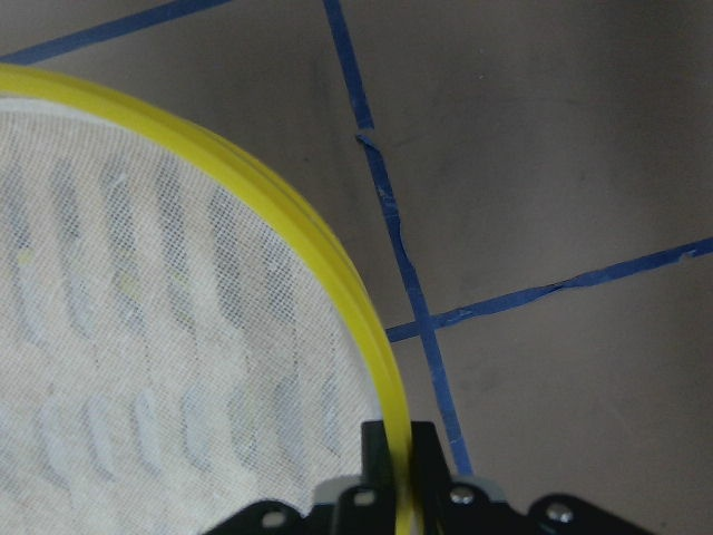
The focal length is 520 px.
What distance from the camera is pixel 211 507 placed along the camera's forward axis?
0.192 m

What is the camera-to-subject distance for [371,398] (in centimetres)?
17.2

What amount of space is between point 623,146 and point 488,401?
187mm

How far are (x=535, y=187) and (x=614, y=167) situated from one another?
5.1 cm

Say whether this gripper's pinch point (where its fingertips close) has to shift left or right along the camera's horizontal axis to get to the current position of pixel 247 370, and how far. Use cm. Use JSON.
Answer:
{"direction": "left", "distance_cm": 5.1}

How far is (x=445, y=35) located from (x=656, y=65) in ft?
0.437

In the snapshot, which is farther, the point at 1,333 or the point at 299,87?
the point at 299,87

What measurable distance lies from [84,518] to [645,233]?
1.119 feet

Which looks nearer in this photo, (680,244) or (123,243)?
(123,243)

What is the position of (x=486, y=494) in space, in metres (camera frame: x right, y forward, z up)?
(0.029, 0.115, -0.050)

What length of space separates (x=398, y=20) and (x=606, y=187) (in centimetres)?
16.8

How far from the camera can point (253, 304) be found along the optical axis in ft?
0.585

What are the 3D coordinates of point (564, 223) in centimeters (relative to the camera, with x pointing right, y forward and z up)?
(13.3, 33.3, 3.0)

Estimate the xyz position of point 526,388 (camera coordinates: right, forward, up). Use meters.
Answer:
(0.114, 0.349, -0.080)

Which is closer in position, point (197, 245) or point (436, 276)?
point (197, 245)

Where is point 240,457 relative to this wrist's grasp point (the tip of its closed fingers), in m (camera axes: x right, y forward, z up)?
(-0.055, 0.028, -0.011)

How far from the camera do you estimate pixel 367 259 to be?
1.112ft

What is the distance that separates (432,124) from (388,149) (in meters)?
0.032

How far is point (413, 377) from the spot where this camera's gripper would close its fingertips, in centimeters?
19.1

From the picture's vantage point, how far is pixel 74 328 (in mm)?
186

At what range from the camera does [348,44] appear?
32.1 centimetres

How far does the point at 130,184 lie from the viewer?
173mm

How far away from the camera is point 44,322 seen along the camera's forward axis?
0.186 metres

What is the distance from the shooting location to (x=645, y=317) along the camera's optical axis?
341 millimetres

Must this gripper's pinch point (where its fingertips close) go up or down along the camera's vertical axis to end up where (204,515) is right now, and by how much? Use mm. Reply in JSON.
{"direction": "down", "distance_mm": 34}
